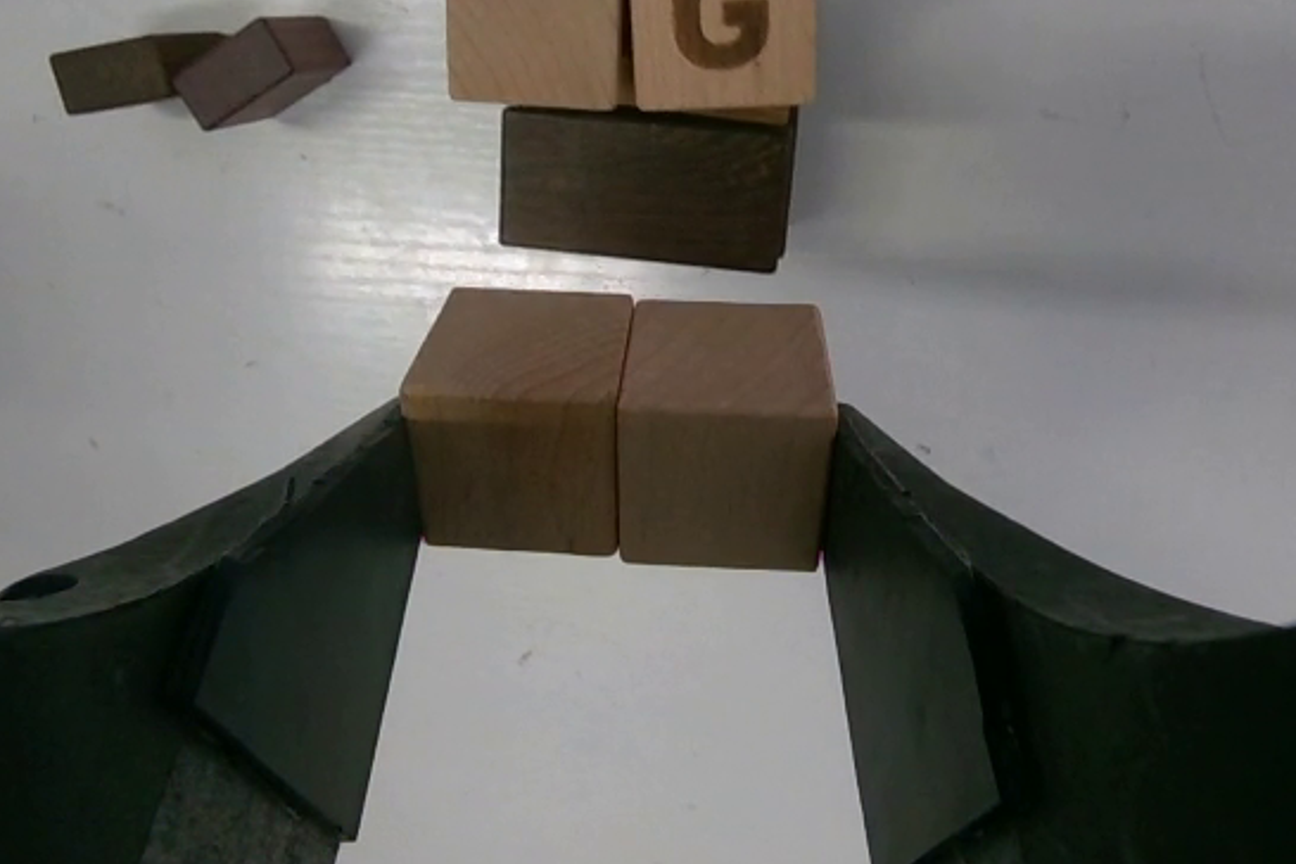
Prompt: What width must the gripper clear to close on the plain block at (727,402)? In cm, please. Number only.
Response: 3

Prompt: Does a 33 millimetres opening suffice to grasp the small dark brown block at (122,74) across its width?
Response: Yep

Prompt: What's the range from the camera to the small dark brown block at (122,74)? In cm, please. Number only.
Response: 22

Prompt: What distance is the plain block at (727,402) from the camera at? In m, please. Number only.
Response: 0.13

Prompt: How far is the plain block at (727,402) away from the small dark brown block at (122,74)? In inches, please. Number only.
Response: 7

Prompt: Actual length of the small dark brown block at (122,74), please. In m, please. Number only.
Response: 0.03

